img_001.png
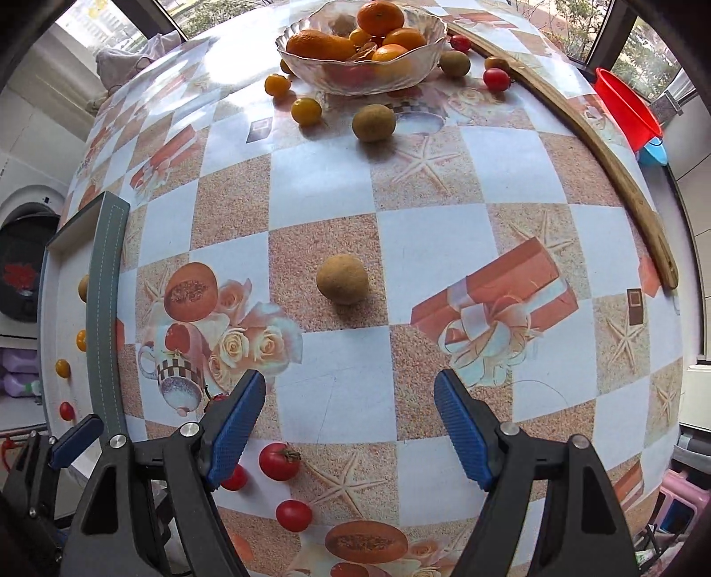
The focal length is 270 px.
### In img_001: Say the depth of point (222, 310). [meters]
0.159 m

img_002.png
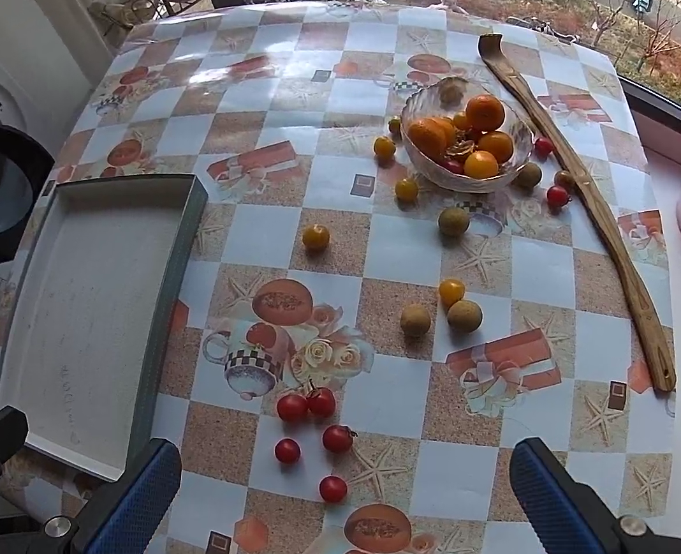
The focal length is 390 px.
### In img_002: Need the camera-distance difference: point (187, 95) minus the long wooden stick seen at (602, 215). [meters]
0.117 m

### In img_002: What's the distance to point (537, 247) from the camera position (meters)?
0.337 m

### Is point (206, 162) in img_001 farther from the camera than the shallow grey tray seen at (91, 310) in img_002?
no

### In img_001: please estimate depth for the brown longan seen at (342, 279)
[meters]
0.128 m

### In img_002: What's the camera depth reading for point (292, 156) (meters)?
0.393 m

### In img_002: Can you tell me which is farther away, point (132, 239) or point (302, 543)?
point (132, 239)

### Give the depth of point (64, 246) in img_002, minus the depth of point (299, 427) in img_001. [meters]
0.239 m

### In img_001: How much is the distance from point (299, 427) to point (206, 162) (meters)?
0.210 m

